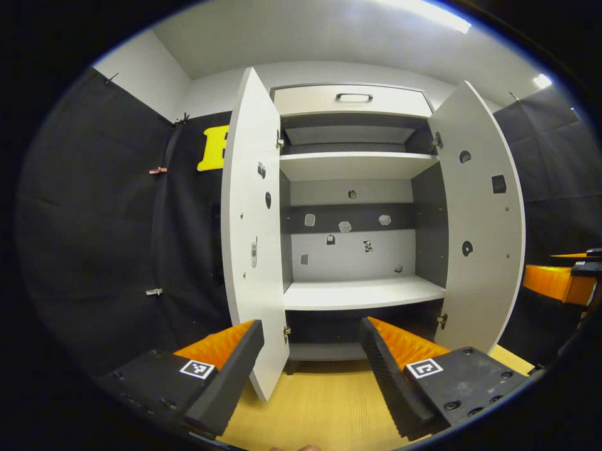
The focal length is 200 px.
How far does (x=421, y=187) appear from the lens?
625 mm

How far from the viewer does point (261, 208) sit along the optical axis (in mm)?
390

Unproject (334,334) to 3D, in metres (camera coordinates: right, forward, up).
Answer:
(0.122, 0.647, -0.470)

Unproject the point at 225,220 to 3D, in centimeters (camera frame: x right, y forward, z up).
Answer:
(-10.4, 26.2, 0.9)

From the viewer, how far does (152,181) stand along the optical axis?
830 mm

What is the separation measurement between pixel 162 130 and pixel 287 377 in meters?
1.484

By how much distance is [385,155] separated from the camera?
49.7 cm

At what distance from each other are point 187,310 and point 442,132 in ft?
4.510

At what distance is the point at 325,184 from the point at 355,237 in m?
0.271

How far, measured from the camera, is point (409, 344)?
8.6 cm

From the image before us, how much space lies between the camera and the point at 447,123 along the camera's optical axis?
35.7cm

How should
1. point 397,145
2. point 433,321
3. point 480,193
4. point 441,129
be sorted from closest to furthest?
point 480,193 → point 441,129 → point 433,321 → point 397,145

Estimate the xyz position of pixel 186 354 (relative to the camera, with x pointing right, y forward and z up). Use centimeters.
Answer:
(-6.8, 7.9, -8.3)

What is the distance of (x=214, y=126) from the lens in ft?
3.129

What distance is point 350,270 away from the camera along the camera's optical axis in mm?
765

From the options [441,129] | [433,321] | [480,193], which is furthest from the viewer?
[433,321]

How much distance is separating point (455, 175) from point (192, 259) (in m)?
1.117

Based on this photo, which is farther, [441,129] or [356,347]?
[356,347]

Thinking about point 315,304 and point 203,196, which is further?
point 203,196

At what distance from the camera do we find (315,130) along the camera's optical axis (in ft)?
2.123

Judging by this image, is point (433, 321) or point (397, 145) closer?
point (433, 321)

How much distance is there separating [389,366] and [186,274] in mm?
1049

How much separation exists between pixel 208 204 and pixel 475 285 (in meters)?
1.079
